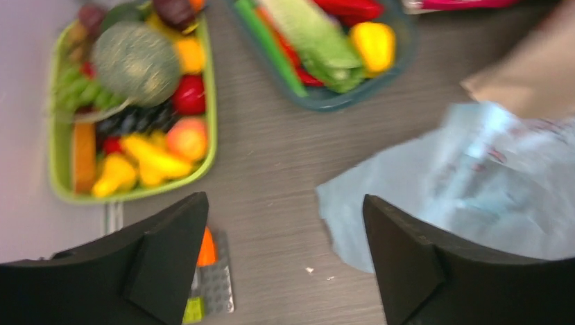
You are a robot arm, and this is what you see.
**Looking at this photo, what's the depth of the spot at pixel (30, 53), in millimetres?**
492 millimetres.

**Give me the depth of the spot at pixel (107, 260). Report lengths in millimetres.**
That's 69 millimetres.

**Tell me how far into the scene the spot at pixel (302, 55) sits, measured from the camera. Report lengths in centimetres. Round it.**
About 54 centimetres from the camera.

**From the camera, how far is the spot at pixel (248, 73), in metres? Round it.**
Around 0.59 metres.

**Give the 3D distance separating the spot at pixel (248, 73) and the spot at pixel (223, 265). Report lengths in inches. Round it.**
approx 14 inches

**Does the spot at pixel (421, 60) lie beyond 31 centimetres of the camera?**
yes

